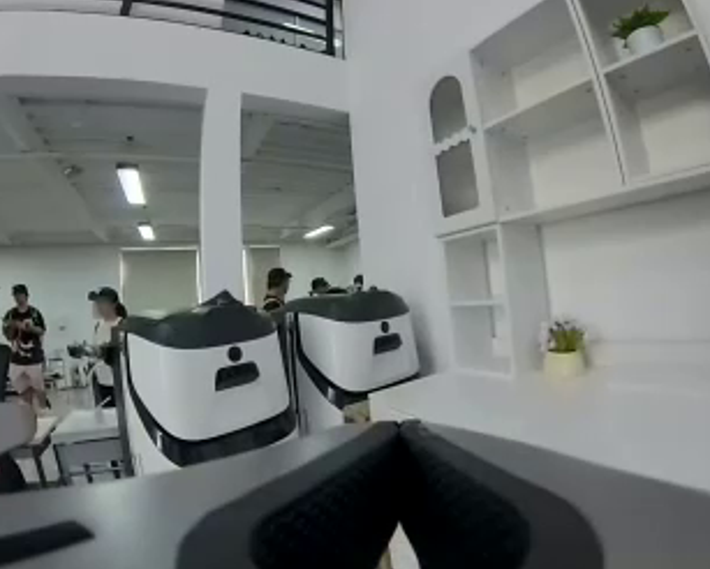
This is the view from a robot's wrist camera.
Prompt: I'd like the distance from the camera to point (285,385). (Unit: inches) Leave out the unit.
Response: 52.5

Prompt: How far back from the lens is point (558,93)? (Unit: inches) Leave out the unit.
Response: 30.5

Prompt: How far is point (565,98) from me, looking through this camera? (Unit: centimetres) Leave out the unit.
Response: 79.2

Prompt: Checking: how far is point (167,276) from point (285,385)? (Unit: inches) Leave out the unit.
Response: 213.8

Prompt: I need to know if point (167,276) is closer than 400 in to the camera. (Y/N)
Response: Y.

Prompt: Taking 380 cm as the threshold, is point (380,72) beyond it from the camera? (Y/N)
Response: N.

